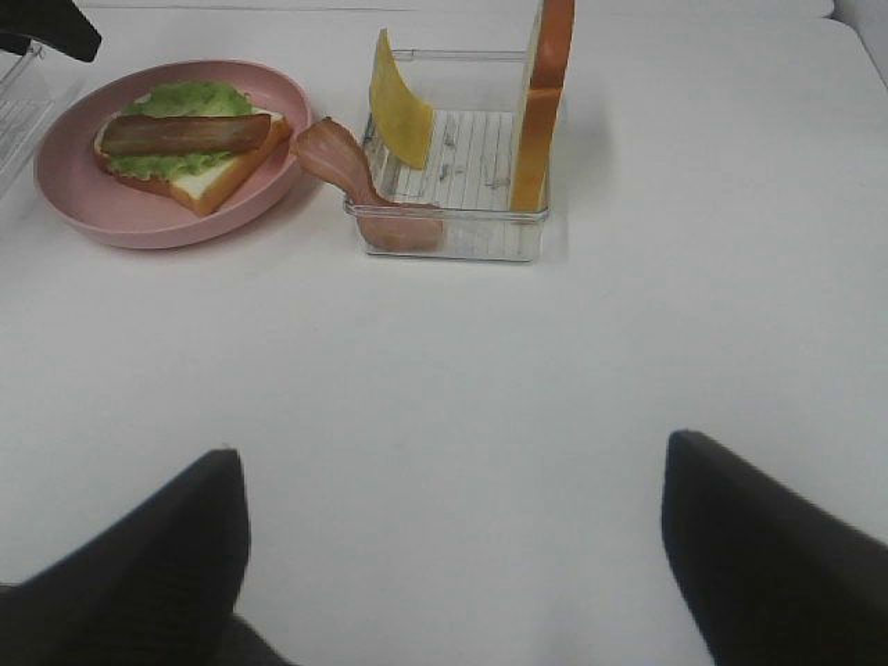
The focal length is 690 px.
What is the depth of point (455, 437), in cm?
38.6
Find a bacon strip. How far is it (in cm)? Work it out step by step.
Location: (131, 135)
Edges: (103, 135), (266, 133)
Size in the image = √((266 - 103)² + (135 - 133)²) = 163 px
Real size ≈ 12.5 cm
Depth = focal length × real size / size in the image = 690 × 12.5 / 163 = 52.9 cm
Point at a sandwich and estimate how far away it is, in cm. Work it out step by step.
Location: (186, 142)
Edges: (139, 188), (236, 91)
Size in the image = √((236 - 139)² + (188 - 91)²) = 137 px
Real size ≈ 11.1 cm
Depth = focal length × real size / size in the image = 690 × 11.1 / 137 = 55.9 cm
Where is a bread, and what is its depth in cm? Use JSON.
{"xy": [201, 193], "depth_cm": 49.3}
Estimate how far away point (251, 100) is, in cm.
58.5
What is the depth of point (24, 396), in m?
0.416
